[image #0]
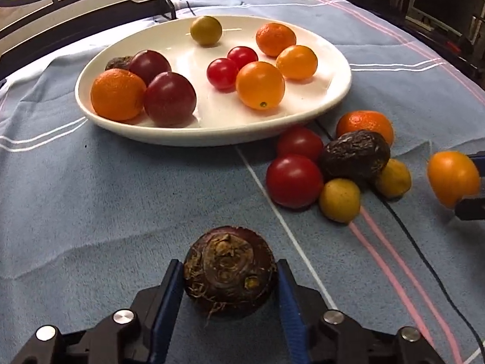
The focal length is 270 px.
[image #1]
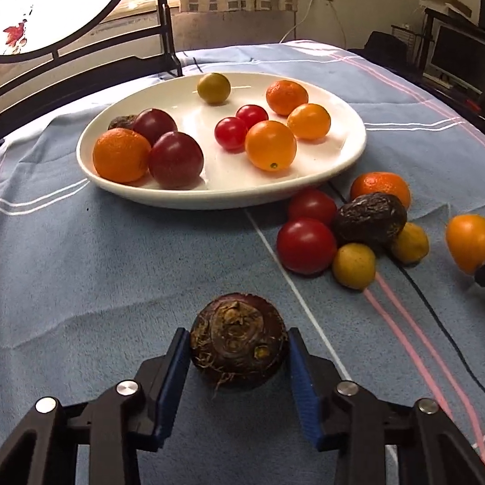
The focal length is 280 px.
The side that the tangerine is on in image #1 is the left.
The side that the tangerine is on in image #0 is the left.
